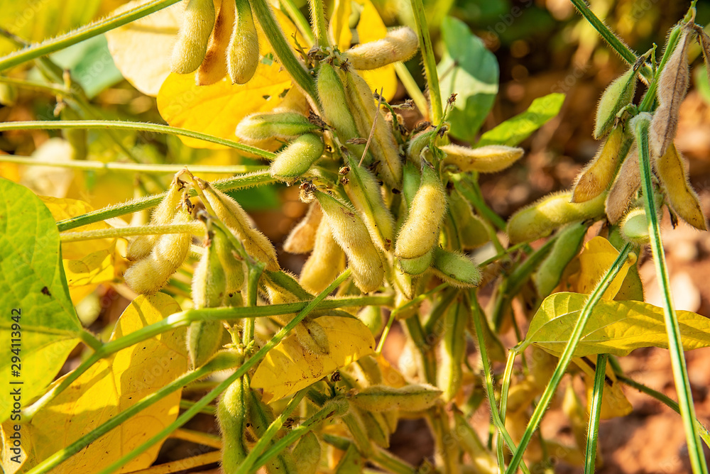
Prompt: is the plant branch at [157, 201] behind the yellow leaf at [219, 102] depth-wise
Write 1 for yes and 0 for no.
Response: 0

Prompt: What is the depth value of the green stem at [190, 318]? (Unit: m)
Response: 0.269m

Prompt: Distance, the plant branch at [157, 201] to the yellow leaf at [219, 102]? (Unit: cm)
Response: 8.1cm

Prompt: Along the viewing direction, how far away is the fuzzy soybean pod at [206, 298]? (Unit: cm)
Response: 27.3cm

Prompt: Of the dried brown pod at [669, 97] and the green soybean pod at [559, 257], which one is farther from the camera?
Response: The green soybean pod

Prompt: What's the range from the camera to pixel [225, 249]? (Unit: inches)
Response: 10.8in

